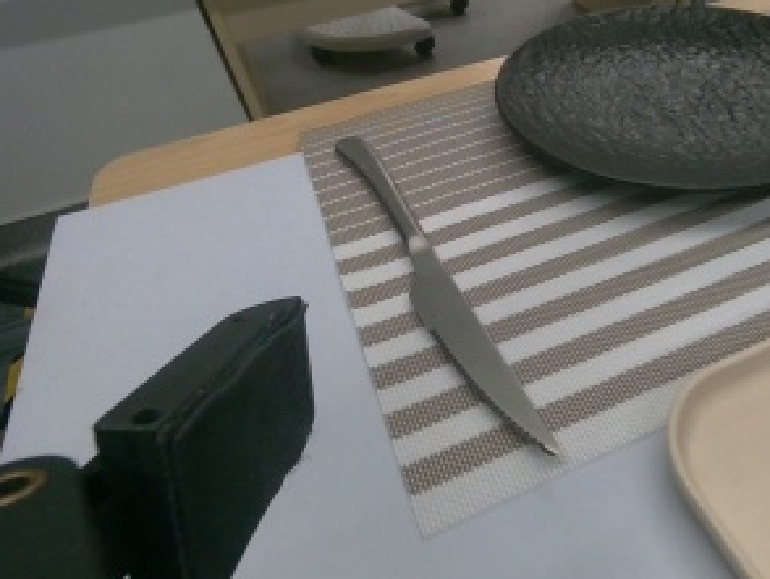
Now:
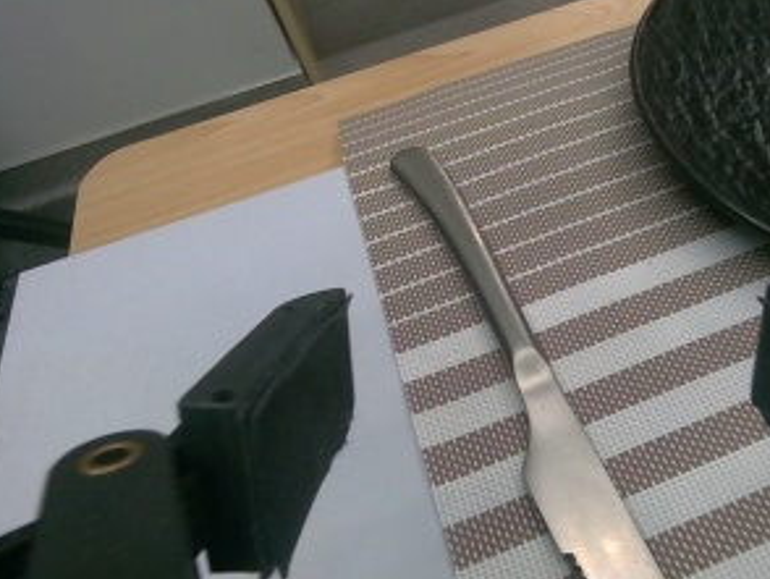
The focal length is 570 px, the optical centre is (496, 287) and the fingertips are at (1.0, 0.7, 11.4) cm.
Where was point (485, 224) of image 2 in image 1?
[398, 179]
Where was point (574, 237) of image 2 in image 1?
[455, 184]
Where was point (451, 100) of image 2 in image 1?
[381, 117]
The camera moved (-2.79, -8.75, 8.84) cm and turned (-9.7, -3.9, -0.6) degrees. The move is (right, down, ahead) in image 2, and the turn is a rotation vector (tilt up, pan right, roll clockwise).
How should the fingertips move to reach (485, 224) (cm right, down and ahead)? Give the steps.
Same point in image 1: (398, 179)
Lens distortion: small
Corrected for the turn = (398, 179) rotated by (9.7, 3.9, 0.6) degrees = (436, 75)
Parallax in y = 75 - 224 = -149 px
Pixels from centre = 75 - 287 = -212 px
Depth = (focal length * move down - pixels from centre * move ahead) / parallax = (570 * (-8.75) - (-212) * 8.84) / (-149) = (-4987.5 - (-1874.08)) / (-149) = -3113.42 / (-149) = 20.9 cm
Right of the camera = (x - centre x) * depth / focal length = (485 - 496) * 20.9 / 570 = -0.4 cm
Down from the camera = (y - centre y) * depth / focal length = (224 - 287) * 20.9 / 570 = -2.3 cm
Offset = (right, down, depth) - fingertips = (-0.4, -2.3, 20.9) - (1.0, 0.7, 11.4) = (-1.4, -3.0, 9.5) cm
If I closed now, would that point be between the fingertips? no
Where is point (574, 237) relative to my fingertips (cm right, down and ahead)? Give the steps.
Same point in image 1: (455, 184)
Lens distortion: small
Corrected for the turn = (455, 184) rotated by (9.7, 3.9, 0.6) degrees = (495, 80)
Parallax in y = 80 - 237 = -157 px
Pixels from centre = 80 - 287 = -207 px
Depth = (focal length * move down - pixels from centre * move ahead) / parallax = (570 * (-8.75) - (-207) * 8.84) / (-157) = (-4987.5 - (-1829.88)) / (-157) = -3157.62 / (-157) = 20.1 cm
Right of the camera = (x - centre x) * depth / focal length = (574 - 496) * 20.1 / 570 = 2.8 cm
Down from the camera = (y - centre y) * depth / focal length = (237 - 287) * 20.1 / 570 = -1.8 cm
Offset = (right, down, depth) - fingertips = (2.8, -1.8, 20.1) - (1.0, 0.7, 11.4) = (1.8, -2.5, 8.7) cm
If I closed now, would that point be between the fingertips? no
